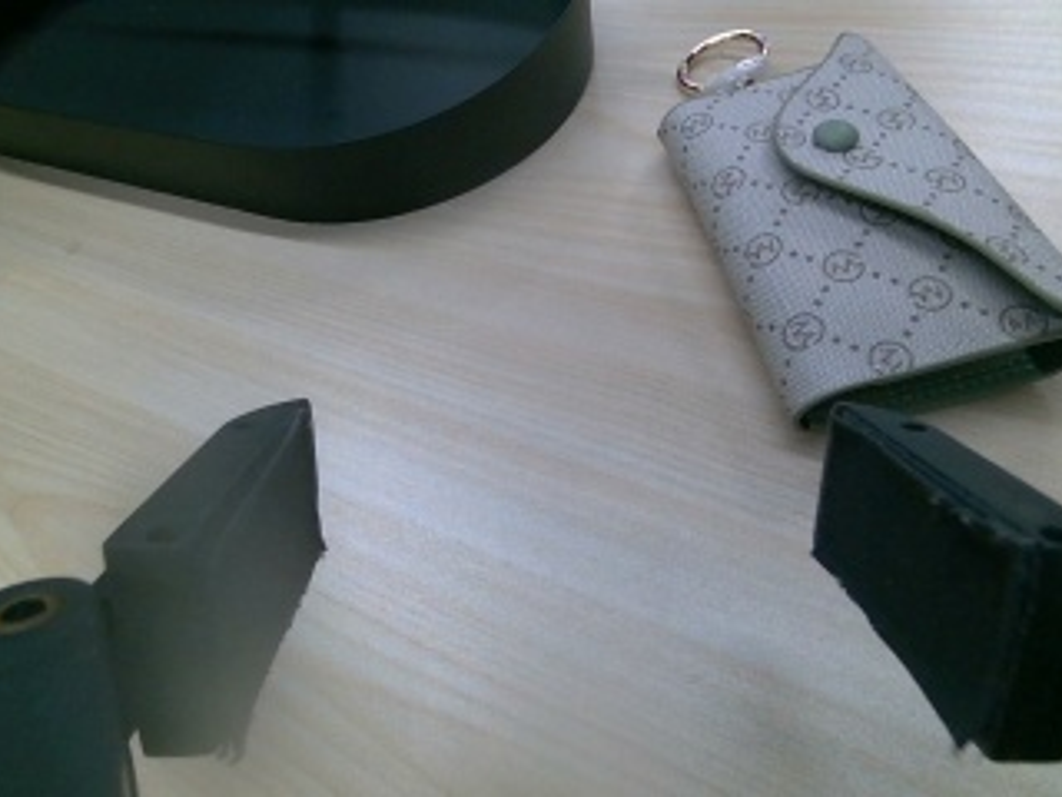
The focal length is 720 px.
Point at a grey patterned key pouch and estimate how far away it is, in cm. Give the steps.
Position in the image: (877, 234)
Endpoints: (727, 280), (979, 160)
Size in the image = √((979 − 727)² + (280 − 160)²) = 279 px
Real size ≈ 6.2 cm
Depth = focal length × real size / size in the image = 720 × 6.2 / 279 = 16.0 cm
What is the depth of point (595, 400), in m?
0.176
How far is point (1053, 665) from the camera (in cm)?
6.5
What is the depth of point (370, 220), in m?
0.226
